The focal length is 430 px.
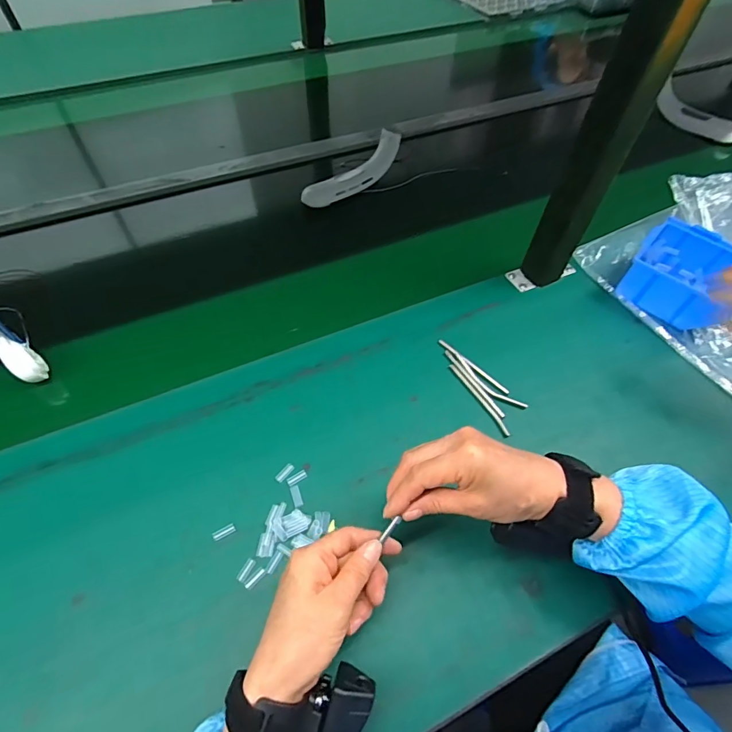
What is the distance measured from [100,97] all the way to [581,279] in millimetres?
1589

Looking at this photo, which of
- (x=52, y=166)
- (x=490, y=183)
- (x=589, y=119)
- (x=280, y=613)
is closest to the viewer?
(x=280, y=613)

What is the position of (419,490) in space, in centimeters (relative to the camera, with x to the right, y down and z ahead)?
(4.0, 9.3, 32.1)

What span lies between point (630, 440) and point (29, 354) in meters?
0.707

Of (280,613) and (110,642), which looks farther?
(110,642)

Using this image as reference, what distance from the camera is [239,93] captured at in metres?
1.535

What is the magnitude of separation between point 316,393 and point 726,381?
0.495m

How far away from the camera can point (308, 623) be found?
0.922 ft

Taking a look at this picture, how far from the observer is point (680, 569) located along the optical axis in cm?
30.4

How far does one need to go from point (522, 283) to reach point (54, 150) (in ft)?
7.771

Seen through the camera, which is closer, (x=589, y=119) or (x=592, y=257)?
(x=589, y=119)

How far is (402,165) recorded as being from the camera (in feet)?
2.629

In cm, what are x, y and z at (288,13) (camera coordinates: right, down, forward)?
(-25.7, -116.4, 141.1)

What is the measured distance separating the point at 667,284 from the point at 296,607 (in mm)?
568

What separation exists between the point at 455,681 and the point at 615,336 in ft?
1.463

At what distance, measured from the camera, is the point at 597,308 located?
58.6 centimetres

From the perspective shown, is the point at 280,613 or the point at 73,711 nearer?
the point at 280,613

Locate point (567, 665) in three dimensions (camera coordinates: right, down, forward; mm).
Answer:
(244, 363, 519)

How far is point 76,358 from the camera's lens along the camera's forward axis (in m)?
0.543

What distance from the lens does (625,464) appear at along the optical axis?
48.7cm

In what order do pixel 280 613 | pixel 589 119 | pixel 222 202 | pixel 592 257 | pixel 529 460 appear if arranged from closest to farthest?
pixel 280 613
pixel 529 460
pixel 589 119
pixel 592 257
pixel 222 202

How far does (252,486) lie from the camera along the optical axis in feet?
1.427

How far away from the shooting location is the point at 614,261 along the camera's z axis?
64.9 centimetres
